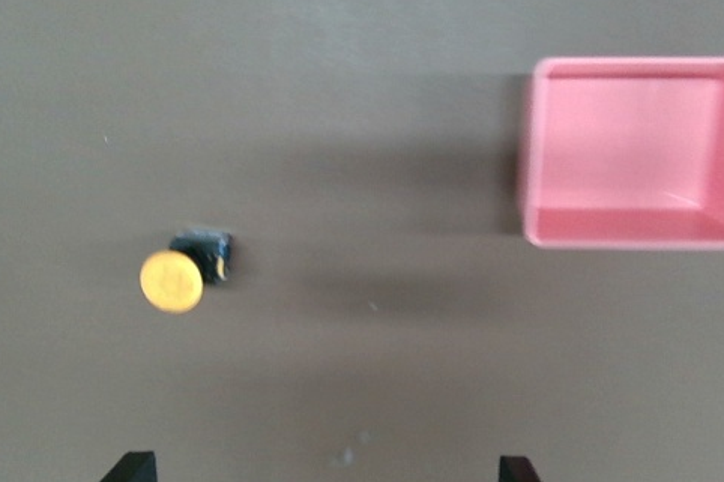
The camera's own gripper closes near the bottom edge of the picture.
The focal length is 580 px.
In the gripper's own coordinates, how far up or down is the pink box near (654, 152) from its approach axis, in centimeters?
10.6 centimeters up
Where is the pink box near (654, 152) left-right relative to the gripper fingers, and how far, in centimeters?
21.0 centimeters to the right
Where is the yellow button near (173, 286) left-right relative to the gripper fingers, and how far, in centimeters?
11.1 centimeters to the left
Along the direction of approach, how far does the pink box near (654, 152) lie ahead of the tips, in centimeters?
approx. 25.1 centimeters
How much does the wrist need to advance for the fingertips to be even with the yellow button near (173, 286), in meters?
approx. 0.203 meters
